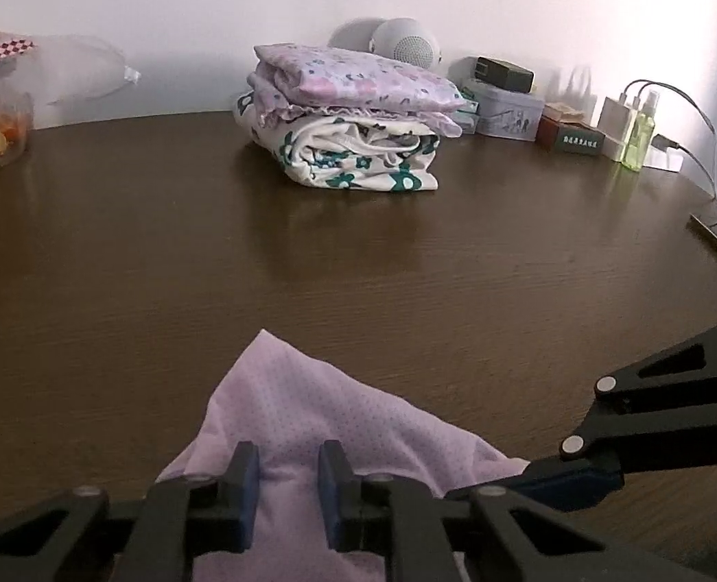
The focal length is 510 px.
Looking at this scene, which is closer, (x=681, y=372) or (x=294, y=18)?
(x=681, y=372)

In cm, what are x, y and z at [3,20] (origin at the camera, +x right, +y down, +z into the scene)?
(-36.7, -31.0, 39.3)

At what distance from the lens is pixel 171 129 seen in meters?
0.484

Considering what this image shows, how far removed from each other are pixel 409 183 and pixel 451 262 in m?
0.110

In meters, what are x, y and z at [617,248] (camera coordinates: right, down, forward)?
(0.236, -0.042, 0.419)

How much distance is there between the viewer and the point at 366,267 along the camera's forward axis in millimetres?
314

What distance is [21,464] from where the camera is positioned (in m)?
0.159

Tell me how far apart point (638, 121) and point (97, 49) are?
2.297 feet

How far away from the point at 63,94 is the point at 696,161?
3.260 ft

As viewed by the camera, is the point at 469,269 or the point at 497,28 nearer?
the point at 469,269

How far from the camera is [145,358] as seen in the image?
8.66 inches

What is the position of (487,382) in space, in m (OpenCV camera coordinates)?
(0.065, 0.044, 0.246)

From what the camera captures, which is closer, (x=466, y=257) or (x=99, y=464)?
(x=99, y=464)

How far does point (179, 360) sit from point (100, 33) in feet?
1.442

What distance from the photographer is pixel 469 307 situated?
0.973 feet

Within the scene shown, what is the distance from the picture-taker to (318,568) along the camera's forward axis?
135mm

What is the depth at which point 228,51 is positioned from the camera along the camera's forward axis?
52.6 cm

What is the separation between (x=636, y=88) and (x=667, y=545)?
816 millimetres

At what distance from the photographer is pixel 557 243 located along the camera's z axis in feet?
1.304

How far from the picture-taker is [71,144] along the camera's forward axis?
0.432 m

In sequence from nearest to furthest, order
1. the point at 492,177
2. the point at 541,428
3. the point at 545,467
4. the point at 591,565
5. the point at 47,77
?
the point at 591,565 → the point at 545,467 → the point at 541,428 → the point at 47,77 → the point at 492,177

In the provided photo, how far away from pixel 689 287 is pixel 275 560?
1.396 feet

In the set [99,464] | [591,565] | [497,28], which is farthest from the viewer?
[497,28]
